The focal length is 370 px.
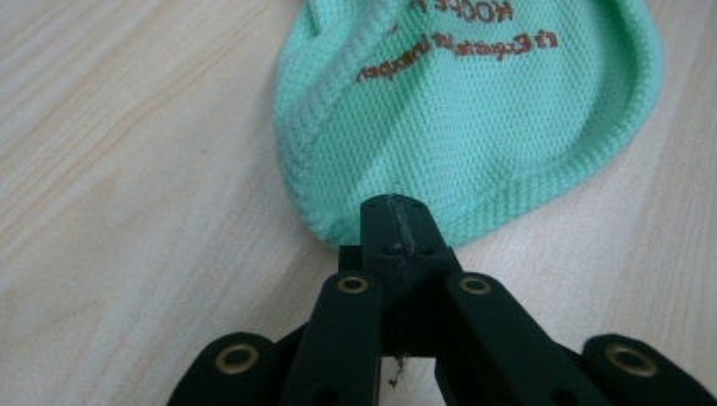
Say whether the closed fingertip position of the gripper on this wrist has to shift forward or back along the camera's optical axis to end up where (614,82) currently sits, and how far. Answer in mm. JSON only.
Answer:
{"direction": "forward", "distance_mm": 21}

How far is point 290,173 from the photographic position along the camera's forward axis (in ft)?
0.32

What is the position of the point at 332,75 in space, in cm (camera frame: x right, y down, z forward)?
(-0.7, -3.5, 10.2)

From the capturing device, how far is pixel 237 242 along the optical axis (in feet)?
0.36

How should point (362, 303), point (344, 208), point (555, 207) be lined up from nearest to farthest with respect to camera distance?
point (362, 303) < point (344, 208) < point (555, 207)

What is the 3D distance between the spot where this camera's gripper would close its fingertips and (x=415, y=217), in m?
0.03

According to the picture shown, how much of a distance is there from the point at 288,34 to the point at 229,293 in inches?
3.54

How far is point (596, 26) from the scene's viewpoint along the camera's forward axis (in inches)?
5.53

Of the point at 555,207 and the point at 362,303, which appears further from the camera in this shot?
the point at 555,207

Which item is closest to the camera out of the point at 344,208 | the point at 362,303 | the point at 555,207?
the point at 362,303

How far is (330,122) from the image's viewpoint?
101 millimetres

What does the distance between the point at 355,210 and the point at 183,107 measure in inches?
2.81

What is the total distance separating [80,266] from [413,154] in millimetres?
100

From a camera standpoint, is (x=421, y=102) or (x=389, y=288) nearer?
(x=389, y=288)

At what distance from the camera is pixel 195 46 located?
128 millimetres

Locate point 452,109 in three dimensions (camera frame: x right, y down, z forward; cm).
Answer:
(2.6, -2.7, 10.4)

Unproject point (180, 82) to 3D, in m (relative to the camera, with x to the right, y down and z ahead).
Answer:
(-0.061, -0.041, 0.124)

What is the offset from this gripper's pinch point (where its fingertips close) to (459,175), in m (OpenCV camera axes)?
(0.018, -0.015, -0.012)

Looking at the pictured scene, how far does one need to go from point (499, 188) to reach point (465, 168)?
11mm

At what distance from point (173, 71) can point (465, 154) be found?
0.10 metres

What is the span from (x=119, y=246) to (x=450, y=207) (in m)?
0.10

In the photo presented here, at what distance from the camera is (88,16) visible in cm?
12.8

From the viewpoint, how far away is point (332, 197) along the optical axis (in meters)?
0.10

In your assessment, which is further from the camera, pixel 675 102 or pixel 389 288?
pixel 675 102

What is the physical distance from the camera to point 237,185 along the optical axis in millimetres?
115

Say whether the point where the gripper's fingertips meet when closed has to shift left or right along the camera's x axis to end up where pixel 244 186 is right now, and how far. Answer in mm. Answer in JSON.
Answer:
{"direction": "left", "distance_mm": 45}

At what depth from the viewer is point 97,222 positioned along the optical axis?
10.9 cm
